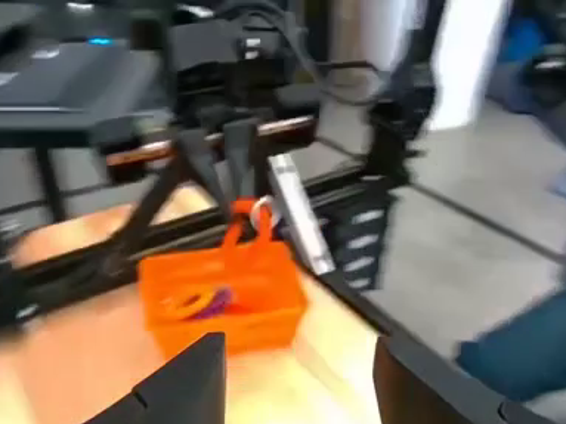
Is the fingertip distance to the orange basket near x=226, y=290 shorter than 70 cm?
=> yep
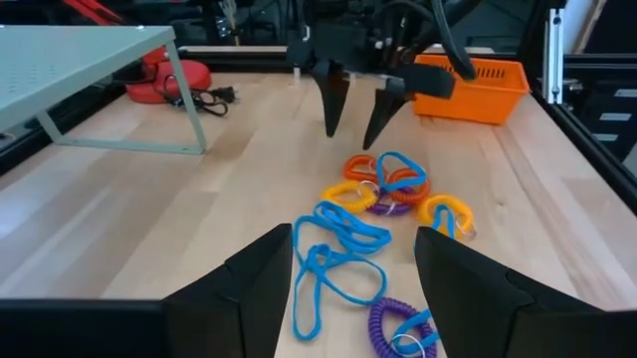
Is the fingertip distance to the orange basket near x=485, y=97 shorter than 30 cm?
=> nope
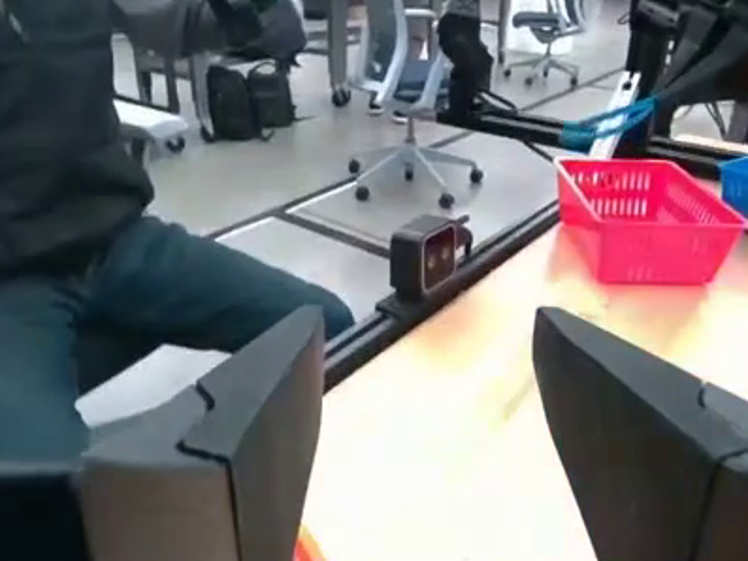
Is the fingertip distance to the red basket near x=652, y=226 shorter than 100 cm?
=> yep
